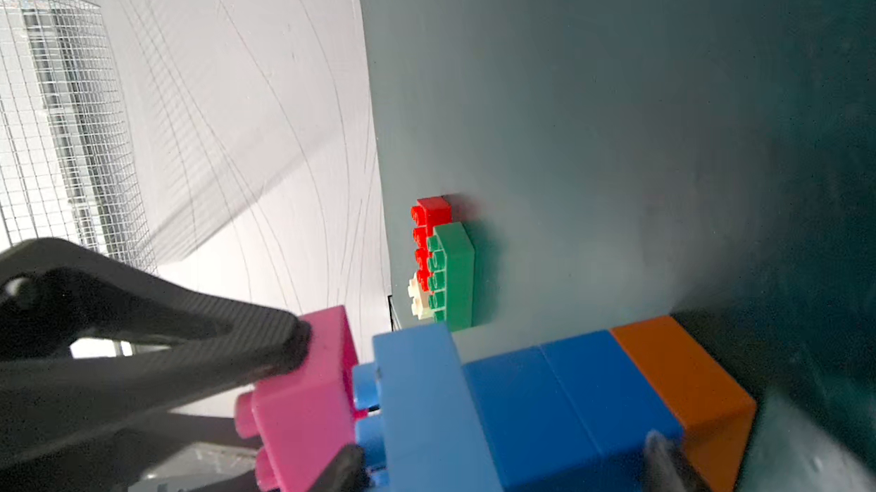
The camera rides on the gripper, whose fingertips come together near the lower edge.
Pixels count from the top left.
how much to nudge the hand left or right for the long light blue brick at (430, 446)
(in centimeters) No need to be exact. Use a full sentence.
To be in line with the long light blue brick at (430, 446), the fingertips should slide 1 centimeter to the left.
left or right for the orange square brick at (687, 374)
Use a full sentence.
Aligning the TCP with the orange square brick at (687, 374) requires a shift to the right.
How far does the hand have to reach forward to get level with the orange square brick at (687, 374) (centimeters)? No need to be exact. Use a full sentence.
The forward distance from the fingertips along the gripper's pointing direction to the orange square brick at (687, 374) is 2 centimeters.
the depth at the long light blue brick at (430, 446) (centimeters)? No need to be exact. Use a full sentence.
Along the camera's viewing axis, the long light blue brick at (430, 446) is 8 centimeters out.
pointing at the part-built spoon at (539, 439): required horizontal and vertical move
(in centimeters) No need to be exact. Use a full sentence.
The end effector points straight at the part-built spoon at (539, 439) after shifting 1 centimeter to the right and 1 centimeter up.
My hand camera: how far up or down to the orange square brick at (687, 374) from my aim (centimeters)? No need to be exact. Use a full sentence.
The up/down offset of the orange square brick at (687, 374) from the tool axis, in the gripper's frame, is 1 centimeter up.
